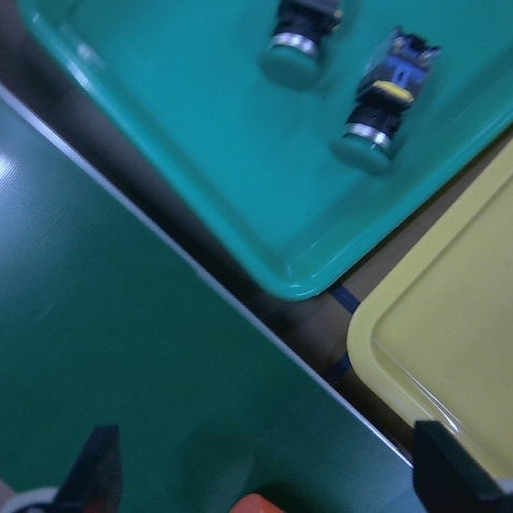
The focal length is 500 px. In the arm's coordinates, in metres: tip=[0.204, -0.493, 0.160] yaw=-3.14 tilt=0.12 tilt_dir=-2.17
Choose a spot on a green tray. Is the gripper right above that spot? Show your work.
Green tray: pixel (237, 141)
Going straight down, the gripper lands at: (238, 366)
Error right in the picture ~ 0.007 m
Error up in the picture ~ 0.128 m
Picture right, in the arm's axes = (cos(yaw), sin(yaw)) = (cos(-3.14), sin(-3.14)) = (-1.000, -0.002)
Picture up, in the arm's axes = (-sin(yaw), cos(yaw)) = (0.002, -1.000)
Move = error right * picture right + error up * picture up = 0.007 * (-1.000, -0.002) + 0.128 * (0.002, -1.000) = (-0.007, -0.128) m
New position = tip + move = (0.204, -0.493) + (-0.007, -0.128) = (0.197, -0.621) m
Length of the move = sqrt((-0.007)**2 + (-0.128)**2) = 0.128 m
Lined up (within 0.02 m)? 0.128 >= 0.02, so no
